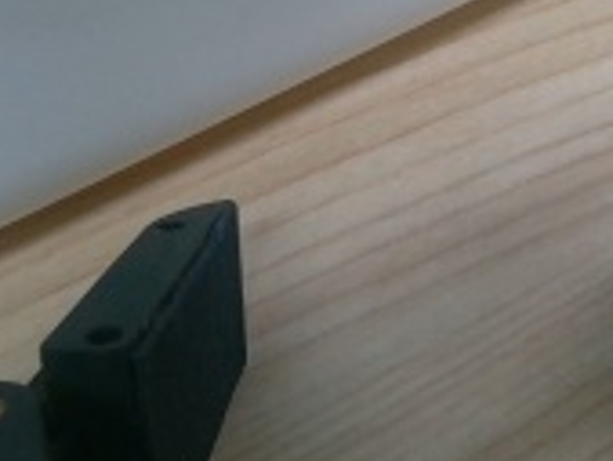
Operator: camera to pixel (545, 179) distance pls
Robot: 0.119 metres
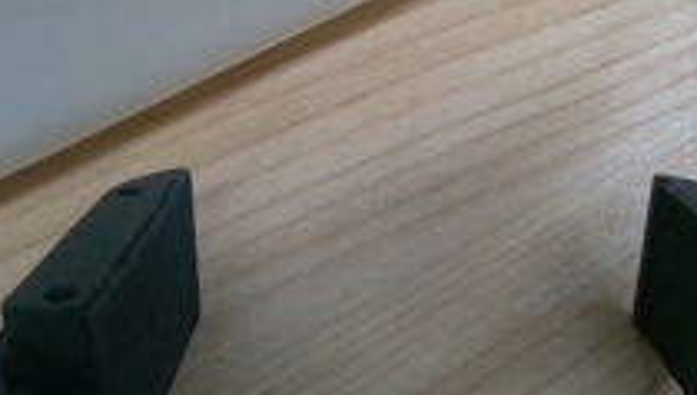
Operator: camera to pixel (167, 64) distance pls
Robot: 0.113 metres
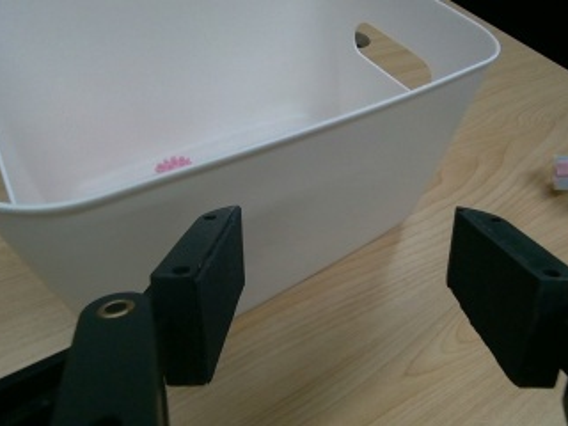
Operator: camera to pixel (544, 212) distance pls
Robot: 0.330 metres
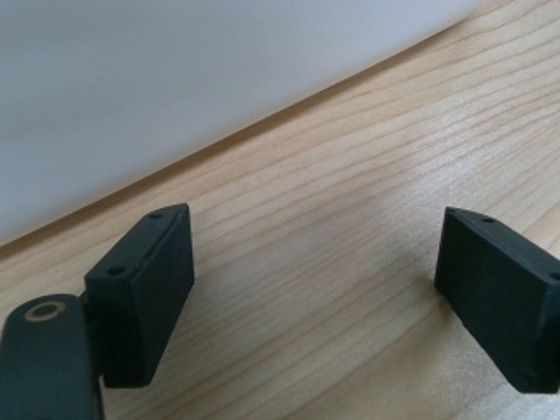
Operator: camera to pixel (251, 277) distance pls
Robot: 0.108 metres
